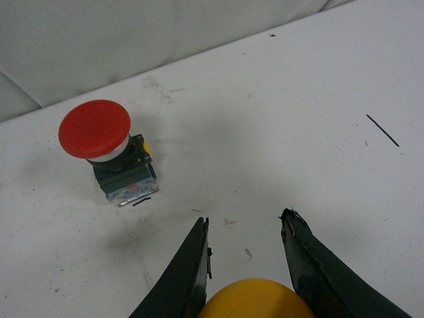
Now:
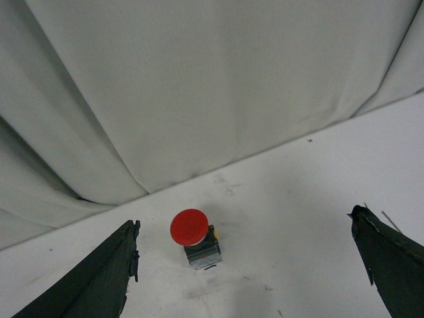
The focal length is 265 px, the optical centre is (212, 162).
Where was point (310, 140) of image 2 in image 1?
[273, 35]
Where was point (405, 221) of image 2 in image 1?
[393, 124]
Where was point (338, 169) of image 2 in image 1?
[311, 68]
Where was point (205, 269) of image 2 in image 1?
[133, 205]
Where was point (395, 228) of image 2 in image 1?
[384, 132]
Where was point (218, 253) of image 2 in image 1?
[152, 178]
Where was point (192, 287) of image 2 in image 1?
[114, 233]
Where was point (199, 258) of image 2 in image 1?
[120, 186]
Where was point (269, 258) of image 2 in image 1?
[229, 181]
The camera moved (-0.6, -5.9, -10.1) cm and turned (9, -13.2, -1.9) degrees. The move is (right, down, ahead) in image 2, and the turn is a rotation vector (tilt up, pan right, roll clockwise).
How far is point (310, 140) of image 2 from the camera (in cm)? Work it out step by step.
Match in image 1: (273, 35)
Lens distortion: small
Without the rotation = (273, 35) rotated by (-9, 13.2, 1.9) degrees = (340, 78)
Parallax in y = 78 - 140 = -62 px
Pixels from centre = 78 - 162 = -84 px
Depth = (focal length · move down - pixels from centre · move ahead) / parallax = (265 · (-5.9) - (-84) · (-10.1)) / (-62) = (-1563.5 - 848.4) / (-62) = -2411.9 / (-62) = 38.9 cm
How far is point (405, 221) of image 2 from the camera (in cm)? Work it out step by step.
Match in image 1: (393, 124)
Lens distortion: small
Without the rotation = (393, 124) rotated by (-9, 13.2, 1.9) degrees = (500, 171)
Parallax in x = 500 - 405 = 95 px
Pixels from centre = 500 - 212 = 288 px
Depth = (focal length · move right - pixels from centre · move ahead) / parallax = (265 · (-0.6) - 288 · (-10.1)) / 95 = (-159 - (-2908.8)) / 95 = 2749.8 / 95 = 28.9 cm
